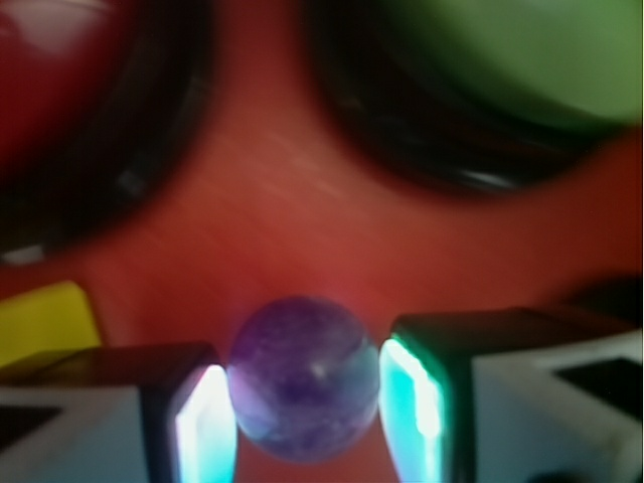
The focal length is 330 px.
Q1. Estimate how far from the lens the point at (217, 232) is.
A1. around 0.076m

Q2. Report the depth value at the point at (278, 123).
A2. around 0.076m

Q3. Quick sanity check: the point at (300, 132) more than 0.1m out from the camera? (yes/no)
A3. no

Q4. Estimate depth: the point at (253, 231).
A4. around 0.077m

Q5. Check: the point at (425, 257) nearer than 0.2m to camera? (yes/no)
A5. yes

